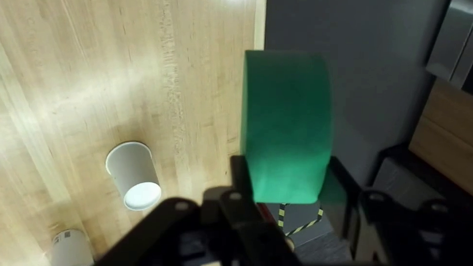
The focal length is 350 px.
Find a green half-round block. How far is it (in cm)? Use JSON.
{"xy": [287, 112], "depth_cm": 15.3}
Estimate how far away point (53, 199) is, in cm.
60.2
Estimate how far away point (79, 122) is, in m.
0.543
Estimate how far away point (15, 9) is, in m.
0.420
